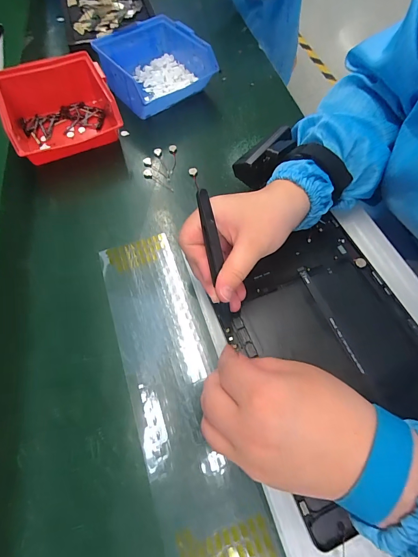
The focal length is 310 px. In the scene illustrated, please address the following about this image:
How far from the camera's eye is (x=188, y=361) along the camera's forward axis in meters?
0.275

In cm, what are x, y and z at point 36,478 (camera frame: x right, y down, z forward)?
(-12.2, 13.9, 23.9)

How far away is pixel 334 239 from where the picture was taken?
1.048ft

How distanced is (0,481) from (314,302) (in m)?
0.275

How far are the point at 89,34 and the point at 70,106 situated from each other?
0.176m

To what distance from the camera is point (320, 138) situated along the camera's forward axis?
28.1 cm

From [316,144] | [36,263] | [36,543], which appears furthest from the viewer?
[36,263]

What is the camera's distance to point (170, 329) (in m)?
0.288

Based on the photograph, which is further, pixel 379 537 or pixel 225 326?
pixel 225 326

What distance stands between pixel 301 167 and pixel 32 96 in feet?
1.207

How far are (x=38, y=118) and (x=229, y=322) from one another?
37.2cm

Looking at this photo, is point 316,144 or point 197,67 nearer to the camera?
point 316,144

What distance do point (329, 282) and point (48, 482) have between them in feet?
0.897

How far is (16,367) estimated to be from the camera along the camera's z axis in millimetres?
271

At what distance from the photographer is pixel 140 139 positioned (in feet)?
1.289

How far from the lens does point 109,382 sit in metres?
0.269

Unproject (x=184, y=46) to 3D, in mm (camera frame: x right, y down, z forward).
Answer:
(-35, -334, 413)

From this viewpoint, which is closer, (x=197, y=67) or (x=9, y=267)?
(x=9, y=267)

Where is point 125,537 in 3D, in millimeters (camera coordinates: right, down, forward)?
(-55, 169, 229)

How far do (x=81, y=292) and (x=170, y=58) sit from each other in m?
0.384

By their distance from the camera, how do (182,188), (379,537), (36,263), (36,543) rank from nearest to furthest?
(379,537), (36,543), (36,263), (182,188)

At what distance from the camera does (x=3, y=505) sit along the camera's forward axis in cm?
23.1

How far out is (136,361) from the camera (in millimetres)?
275
